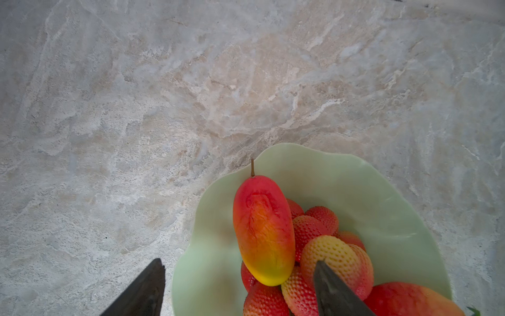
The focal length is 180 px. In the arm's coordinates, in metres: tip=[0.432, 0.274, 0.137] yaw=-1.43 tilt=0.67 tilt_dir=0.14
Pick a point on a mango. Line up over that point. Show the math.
Mango: pixel (263, 233)
Where the gripper would land: (248, 250)
Error right in the image ~ 0.011 m
Error up in the image ~ 0.011 m
Image right, in the arm's axes = (cos(yaw), sin(yaw)) = (cos(-1.43), sin(-1.43)) = (0.140, -0.990)
Image up, in the arm's axes = (-sin(yaw), cos(yaw)) = (0.990, 0.140)
Move = error right * image right + error up * image up = 0.011 * (0.140, -0.990) + 0.011 * (0.990, 0.140) = (0.012, -0.009) m
Target = tip + move = (0.432, 0.274) + (0.012, -0.009) = (0.444, 0.265) m
Distance to move = sqrt(0.012**2 + (-0.009)**2) = 0.015 m
Lined up already (within 0.02 m)? 0.015 < 0.02, so yes
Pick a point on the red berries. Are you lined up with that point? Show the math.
Red berries: pixel (330, 254)
Where the gripper would land: (248, 250)
Error right in the image ~ 0.055 m
Error up in the image ~ -0.001 m
Image right, in the arm's axes = (cos(yaw), sin(yaw)) = (cos(-1.43), sin(-1.43)) = (0.140, -0.990)
Image up, in the arm's axes = (-sin(yaw), cos(yaw)) = (0.990, 0.140)
Move = error right * image right + error up * image up = 0.055 * (0.140, -0.990) + (-0.001) * (0.990, 0.140) = (0.007, -0.055) m
Target = tip + move = (0.432, 0.274) + (0.007, -0.055) = (0.439, 0.219) m
Distance to move = sqrt(0.007**2 + (-0.055)**2) = 0.055 m
Lined up (within 0.02 m)? 0.055 >= 0.02, so no
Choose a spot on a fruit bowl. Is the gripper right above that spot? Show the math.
Fruit bowl: pixel (355, 186)
Where the gripper would land: (248, 250)
Error right in the image ~ 0.103 m
Error up in the image ~ 0.046 m
Image right, in the arm's axes = (cos(yaw), sin(yaw)) = (cos(-1.43), sin(-1.43)) = (0.140, -0.990)
Image up, in the arm's axes = (-sin(yaw), cos(yaw)) = (0.990, 0.140)
Move = error right * image right + error up * image up = 0.103 * (0.140, -0.990) + 0.046 * (0.990, 0.140) = (0.060, -0.096) m
Target = tip + move = (0.432, 0.274) + (0.060, -0.096) = (0.492, 0.178) m
Distance to move = sqrt(0.060**2 + (-0.096)**2) = 0.113 m
Lined up (within 0.02 m)? 0.113 >= 0.02, so no
